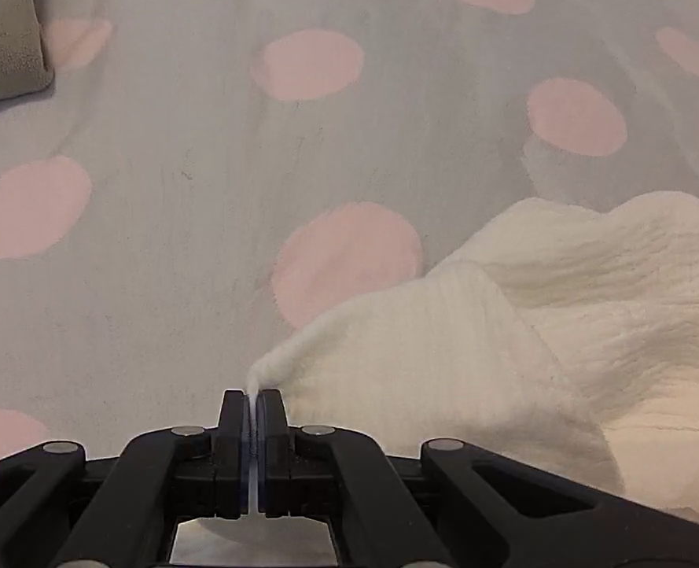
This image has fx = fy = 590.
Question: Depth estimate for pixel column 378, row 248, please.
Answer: around 281 millimeters

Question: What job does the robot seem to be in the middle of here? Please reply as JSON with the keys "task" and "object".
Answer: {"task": "handling fabric", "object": "crinkly white cloth"}

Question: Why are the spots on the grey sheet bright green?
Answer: The spots on the grey sheet are actually pink, not green.

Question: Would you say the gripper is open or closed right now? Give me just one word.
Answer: Closed

